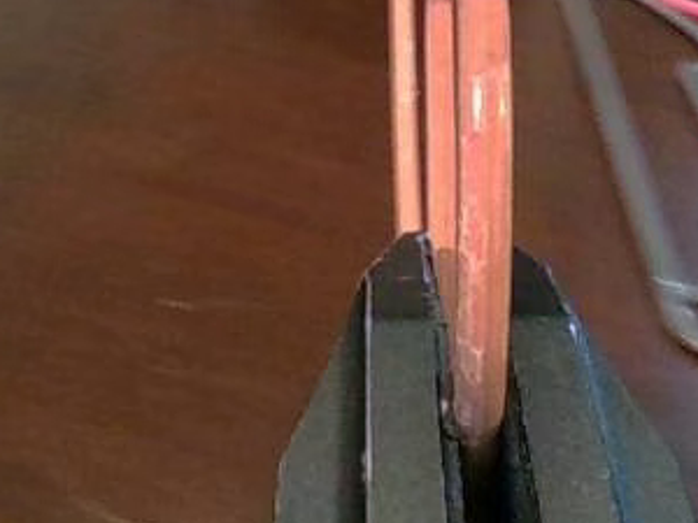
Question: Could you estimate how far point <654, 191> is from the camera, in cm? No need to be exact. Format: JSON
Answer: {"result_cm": 40}

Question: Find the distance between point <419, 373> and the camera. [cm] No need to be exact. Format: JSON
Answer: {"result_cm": 8}

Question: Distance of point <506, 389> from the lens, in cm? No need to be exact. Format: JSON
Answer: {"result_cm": 8}

